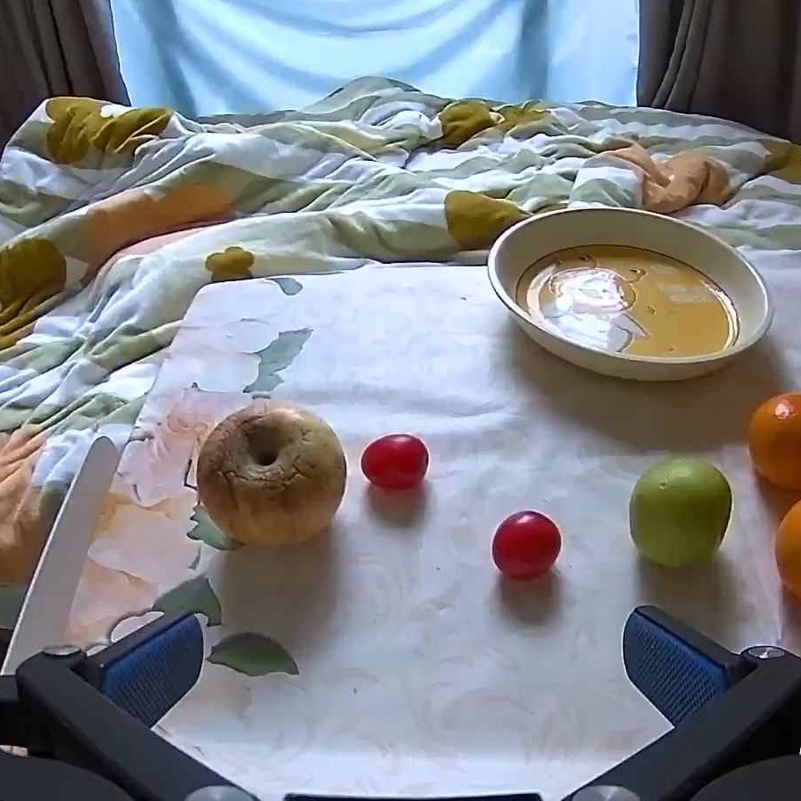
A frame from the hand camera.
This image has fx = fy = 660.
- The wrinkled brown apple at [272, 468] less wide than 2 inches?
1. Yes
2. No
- 2.
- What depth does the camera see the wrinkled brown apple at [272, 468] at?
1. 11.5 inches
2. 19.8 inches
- 1.
